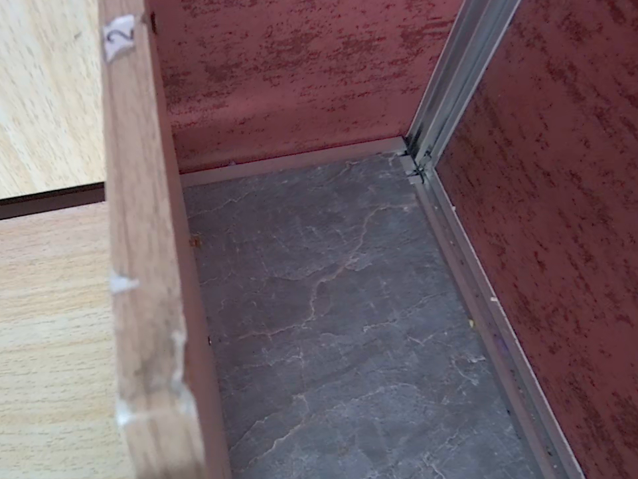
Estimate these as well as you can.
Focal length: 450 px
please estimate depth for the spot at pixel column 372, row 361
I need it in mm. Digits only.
451
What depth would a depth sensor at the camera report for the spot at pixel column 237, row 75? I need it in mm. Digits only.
471
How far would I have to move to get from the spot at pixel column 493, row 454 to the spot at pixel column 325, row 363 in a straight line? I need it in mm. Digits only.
153
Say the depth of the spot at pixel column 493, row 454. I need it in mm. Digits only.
428
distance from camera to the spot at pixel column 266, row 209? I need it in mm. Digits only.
520
